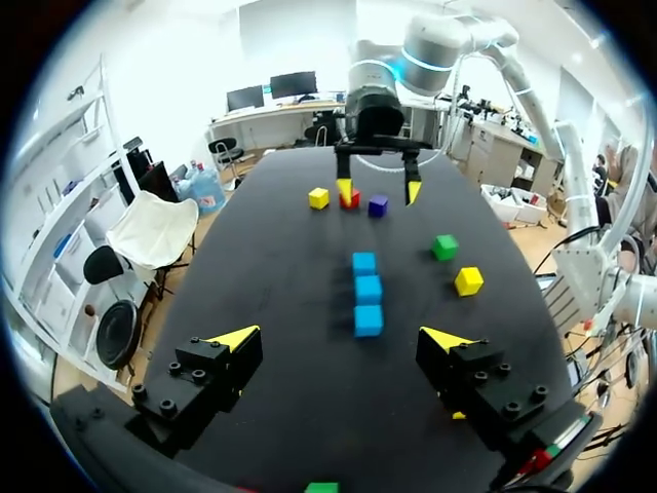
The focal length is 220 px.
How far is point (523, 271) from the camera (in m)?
0.309
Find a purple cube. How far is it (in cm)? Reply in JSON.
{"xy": [377, 207], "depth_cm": 41.7}
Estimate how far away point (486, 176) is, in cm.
160.7
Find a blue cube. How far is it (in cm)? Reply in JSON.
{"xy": [368, 317], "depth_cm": 24.9}
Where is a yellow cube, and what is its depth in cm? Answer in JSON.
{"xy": [468, 281], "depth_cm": 27.2}
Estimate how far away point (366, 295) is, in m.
0.273
